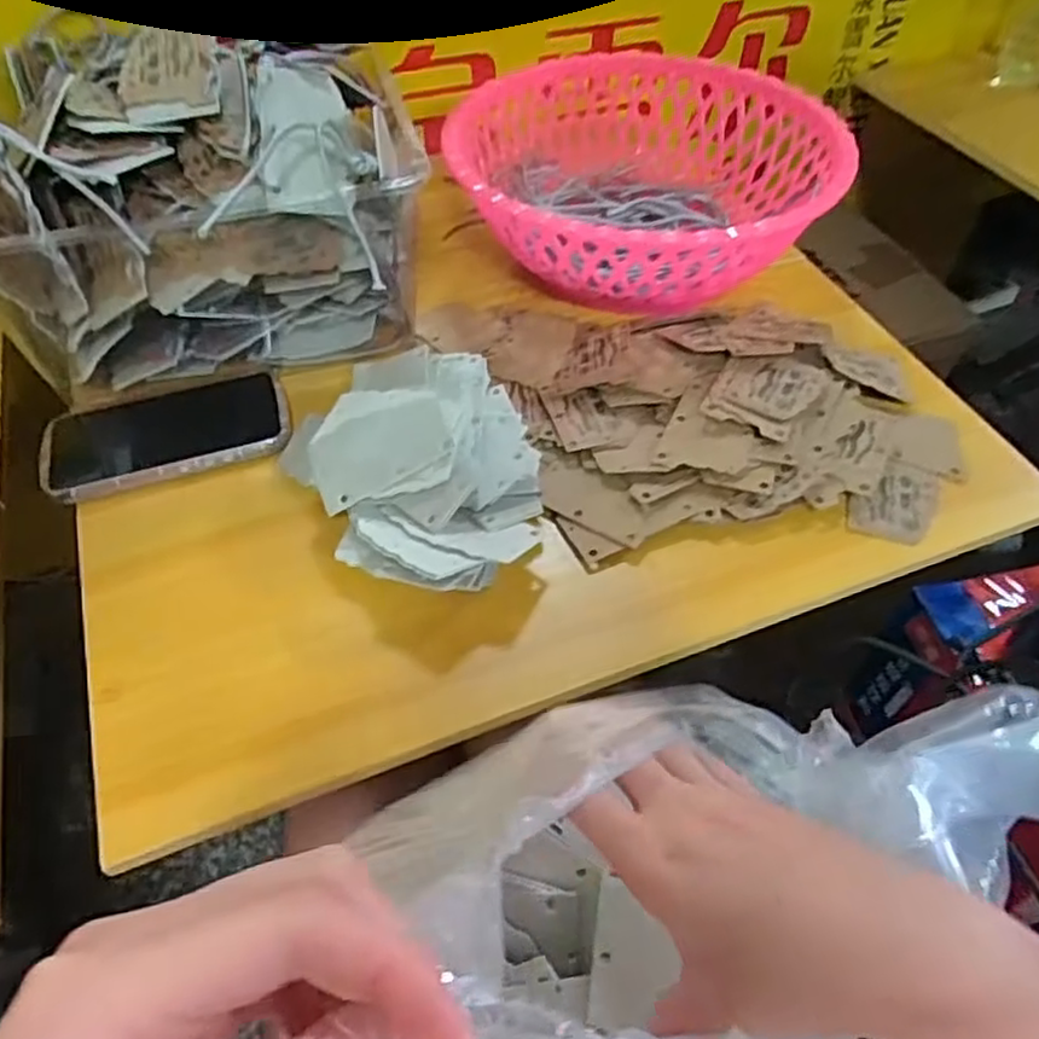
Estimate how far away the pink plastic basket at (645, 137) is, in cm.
64.8
